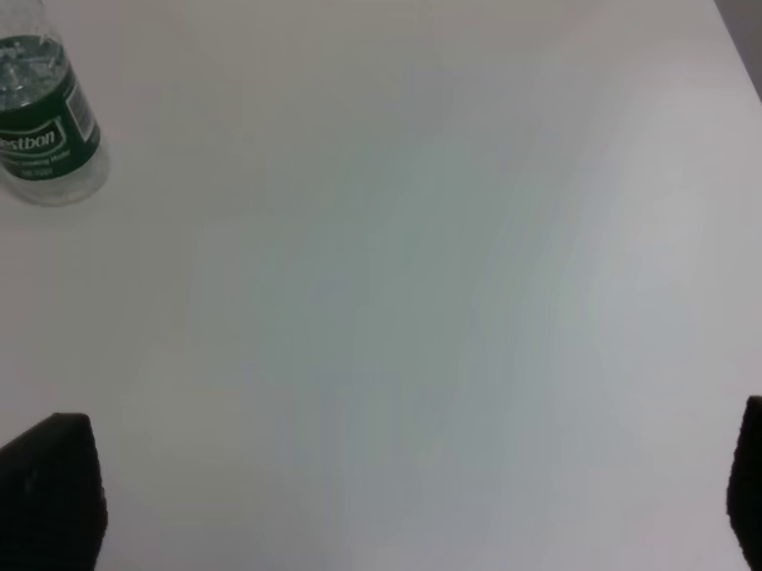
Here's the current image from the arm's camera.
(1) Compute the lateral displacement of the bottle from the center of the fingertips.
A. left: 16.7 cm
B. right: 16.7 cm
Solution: A
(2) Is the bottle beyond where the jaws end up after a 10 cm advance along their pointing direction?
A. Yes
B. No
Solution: A
